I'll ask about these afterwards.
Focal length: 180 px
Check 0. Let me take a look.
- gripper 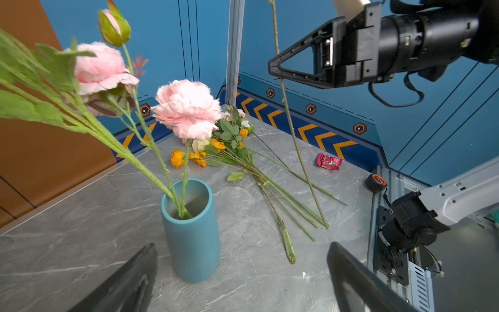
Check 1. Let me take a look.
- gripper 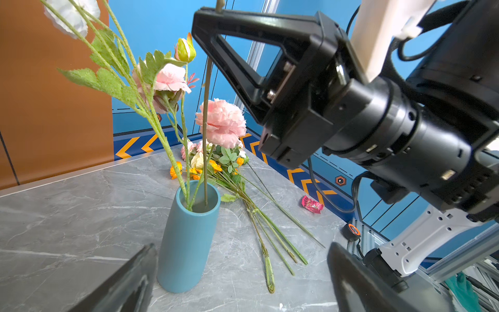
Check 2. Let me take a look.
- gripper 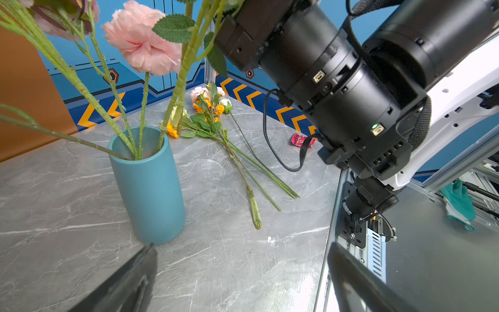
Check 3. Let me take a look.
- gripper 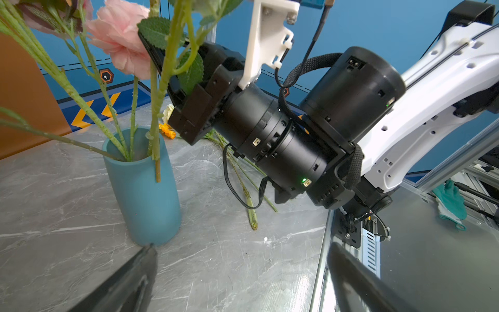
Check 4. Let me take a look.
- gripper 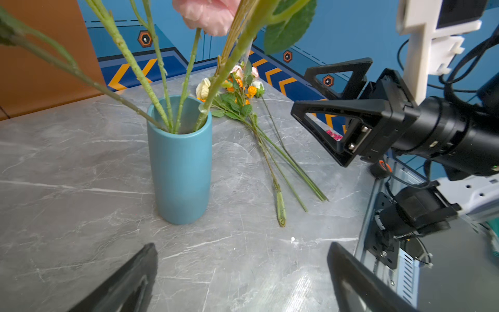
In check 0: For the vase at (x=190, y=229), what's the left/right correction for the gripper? 0.068 m left
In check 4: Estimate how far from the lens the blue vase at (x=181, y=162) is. about 0.206 m
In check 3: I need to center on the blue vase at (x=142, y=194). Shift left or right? left
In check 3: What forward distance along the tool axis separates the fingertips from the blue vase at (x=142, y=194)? about 0.134 m
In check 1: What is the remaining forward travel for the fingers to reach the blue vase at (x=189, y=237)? about 0.127 m
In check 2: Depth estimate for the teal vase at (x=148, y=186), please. about 0.240 m
